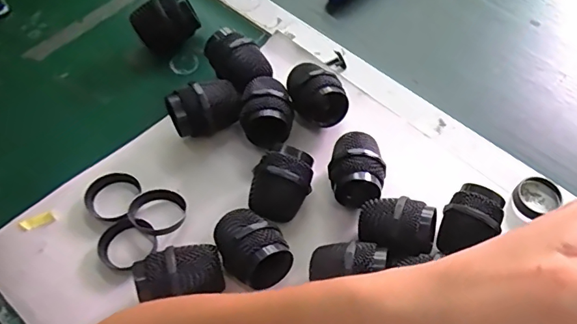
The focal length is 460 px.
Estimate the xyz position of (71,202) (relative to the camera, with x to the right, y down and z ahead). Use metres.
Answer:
(-0.181, 0.038, 0.446)

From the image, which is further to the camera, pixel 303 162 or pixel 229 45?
pixel 229 45

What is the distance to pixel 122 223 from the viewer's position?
16.81 inches

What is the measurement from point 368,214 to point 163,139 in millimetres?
219

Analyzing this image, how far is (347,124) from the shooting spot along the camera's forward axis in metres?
0.440

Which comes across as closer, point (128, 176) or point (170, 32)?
point (128, 176)

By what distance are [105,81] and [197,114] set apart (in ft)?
0.531

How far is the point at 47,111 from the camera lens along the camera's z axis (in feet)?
1.742

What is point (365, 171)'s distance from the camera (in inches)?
14.73

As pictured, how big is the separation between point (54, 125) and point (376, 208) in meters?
0.341

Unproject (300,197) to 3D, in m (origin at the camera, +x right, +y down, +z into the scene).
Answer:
(0.012, 0.031, 0.397)

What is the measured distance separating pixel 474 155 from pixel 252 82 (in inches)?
8.70

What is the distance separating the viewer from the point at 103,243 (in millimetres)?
418

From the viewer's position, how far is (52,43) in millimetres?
580

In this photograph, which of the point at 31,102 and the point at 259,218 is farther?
the point at 31,102

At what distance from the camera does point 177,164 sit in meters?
0.459

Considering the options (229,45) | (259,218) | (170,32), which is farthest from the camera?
(170,32)

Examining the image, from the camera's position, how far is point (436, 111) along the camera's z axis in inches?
17.83

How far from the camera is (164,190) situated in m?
0.435

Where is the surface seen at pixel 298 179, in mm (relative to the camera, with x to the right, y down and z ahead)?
(11, 15, 387)

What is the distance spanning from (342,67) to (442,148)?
0.141 m

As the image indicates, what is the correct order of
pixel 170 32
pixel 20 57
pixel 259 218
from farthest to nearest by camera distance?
pixel 20 57
pixel 170 32
pixel 259 218
